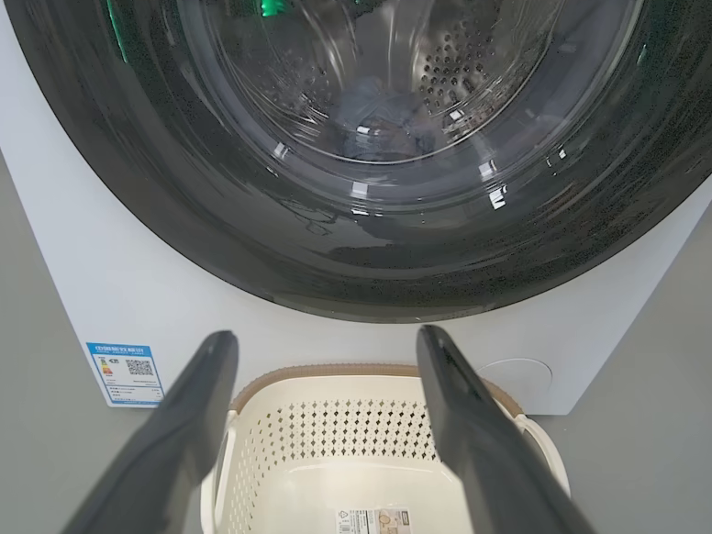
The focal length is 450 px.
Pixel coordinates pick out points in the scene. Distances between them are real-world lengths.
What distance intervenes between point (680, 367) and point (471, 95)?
0.583 meters

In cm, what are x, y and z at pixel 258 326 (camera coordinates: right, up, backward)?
(-9.3, -5.7, -42.4)

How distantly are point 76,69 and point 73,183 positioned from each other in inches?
3.94

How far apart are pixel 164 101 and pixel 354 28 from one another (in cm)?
13.3

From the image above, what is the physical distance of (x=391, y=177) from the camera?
34.6 cm

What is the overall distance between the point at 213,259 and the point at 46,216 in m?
0.137

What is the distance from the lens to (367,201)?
0.344m

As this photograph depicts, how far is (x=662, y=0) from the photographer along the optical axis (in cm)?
25.4

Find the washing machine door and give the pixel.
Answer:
(214, 172)

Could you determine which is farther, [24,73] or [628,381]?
[628,381]

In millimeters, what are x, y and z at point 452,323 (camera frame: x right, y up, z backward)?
(94, -55, -437)

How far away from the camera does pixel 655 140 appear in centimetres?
29.1

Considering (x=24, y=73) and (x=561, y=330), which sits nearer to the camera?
(x=24, y=73)

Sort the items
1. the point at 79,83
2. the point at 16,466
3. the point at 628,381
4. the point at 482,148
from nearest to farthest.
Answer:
the point at 79,83
the point at 482,148
the point at 16,466
the point at 628,381

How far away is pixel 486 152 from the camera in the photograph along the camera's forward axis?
338 mm

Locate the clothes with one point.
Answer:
[387, 122]

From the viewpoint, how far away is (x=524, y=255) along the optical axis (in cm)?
33.8

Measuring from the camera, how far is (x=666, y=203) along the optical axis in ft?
1.030

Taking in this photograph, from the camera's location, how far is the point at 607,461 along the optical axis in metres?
0.522
